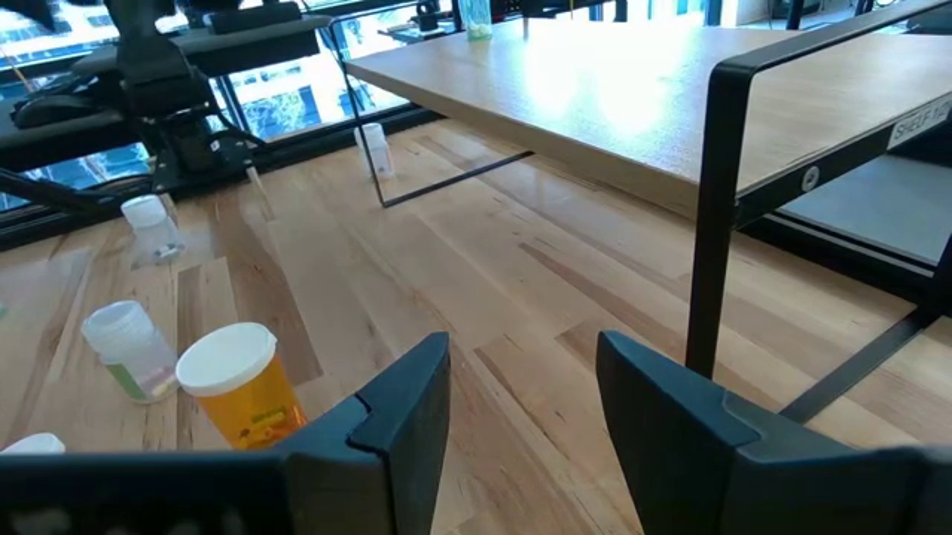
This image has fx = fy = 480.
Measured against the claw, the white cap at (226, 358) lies left.
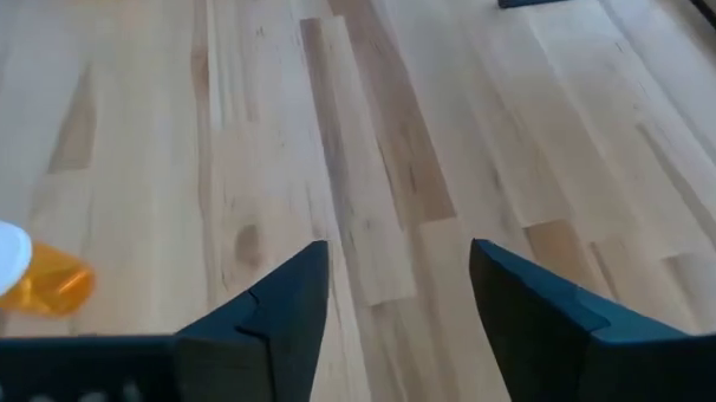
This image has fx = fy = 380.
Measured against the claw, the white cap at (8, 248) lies left.
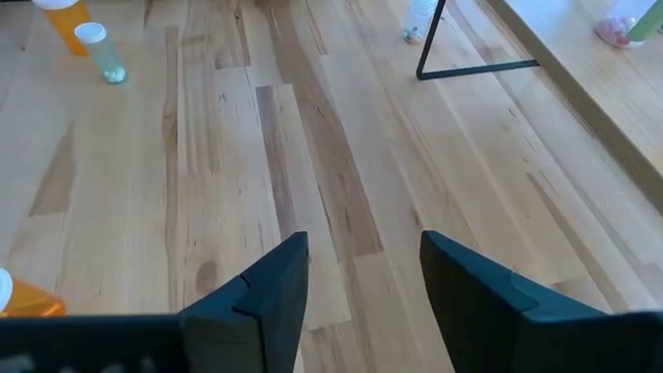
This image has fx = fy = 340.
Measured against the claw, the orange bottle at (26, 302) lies left.
